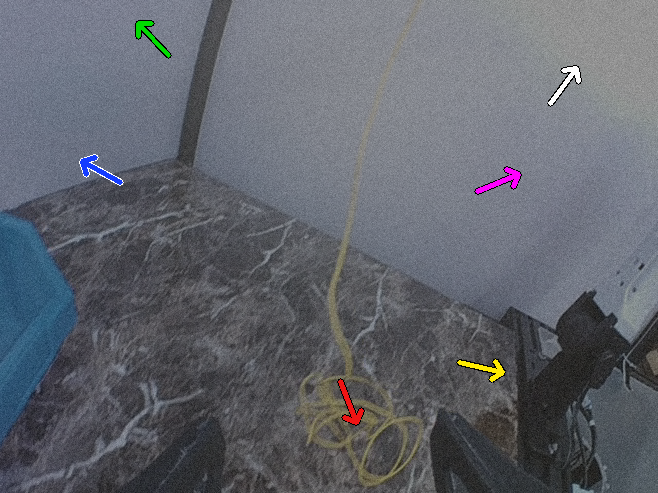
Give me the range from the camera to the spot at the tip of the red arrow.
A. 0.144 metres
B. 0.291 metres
B
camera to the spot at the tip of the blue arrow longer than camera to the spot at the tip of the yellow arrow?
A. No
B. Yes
B
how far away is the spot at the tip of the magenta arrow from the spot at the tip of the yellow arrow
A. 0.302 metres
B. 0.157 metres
A
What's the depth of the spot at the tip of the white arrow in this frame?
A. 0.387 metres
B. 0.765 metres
A
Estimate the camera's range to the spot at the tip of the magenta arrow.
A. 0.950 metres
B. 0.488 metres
B
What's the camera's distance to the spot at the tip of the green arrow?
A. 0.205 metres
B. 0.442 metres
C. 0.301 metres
B
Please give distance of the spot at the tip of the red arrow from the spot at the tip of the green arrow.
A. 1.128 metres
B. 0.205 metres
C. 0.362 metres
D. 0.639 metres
D
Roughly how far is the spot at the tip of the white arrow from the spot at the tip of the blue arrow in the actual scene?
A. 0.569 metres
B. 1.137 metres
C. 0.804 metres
C
